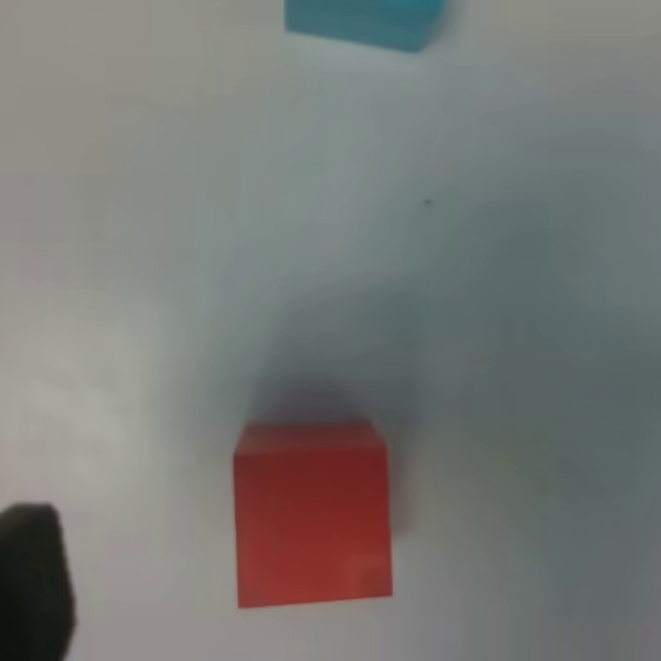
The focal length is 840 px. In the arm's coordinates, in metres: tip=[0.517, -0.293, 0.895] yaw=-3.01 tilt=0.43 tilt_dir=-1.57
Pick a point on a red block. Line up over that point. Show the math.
Red block: at (311, 516)
Going straight down, the gripper lands at: (350, 458)
Gap right in the image ≈ -0.009 m
Gap up in the image ≈ -0.015 m
Image right, in the arm's axes = (cos(yaw), sin(yaw)) = (cos(-3.01), sin(-3.01)) = (-0.991, -0.131)
Image up, in the arm's axes = (-sin(yaw), cos(yaw)) = (0.131, -0.991)
Move = gap right × image right + gap up × image up = -0.009 × (-0.991, -0.131) + (-0.015) × (0.131, -0.991) = (0.007, 0.016) m
New position = tip + move = (0.517, -0.293) + (0.007, 0.016) = (0.524, -0.277) m
Length of the move = √(0.007² + 0.016²) = 0.017 m
Already lined up (within 0.02 m)? 0.017 < 0.02, so yes
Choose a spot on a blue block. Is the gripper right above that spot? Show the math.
Blue block: at (401, 24)
Going straight down, the gripper lands at: (350, 458)
Gap right in the image ≈ 0.015 m
Gap up in the image ≈ 0.117 m
Image right, in the arm's axes = (cos(yaw), sin(yaw)) = (cos(-3.01), sin(-3.01)) = (-0.991, -0.131)
Image up, in the arm's axes = (-sin(yaw), cos(yaw)) = (0.131, -0.991)
Move = gap right × image right + gap up × image up = 0.015 × (-0.991, -0.131) + 0.117 × (0.131, -0.991) = (0.000, -0.118) m
New position = tip + move = (0.517, -0.293) + (0.000, -0.118) = (0.517, -0.411) m
Length of the move = √(0.000² + (-0.118)²) = 0.118 m
Lined up (within 0.02 m)? 0.118 ≥ 0.02, so no
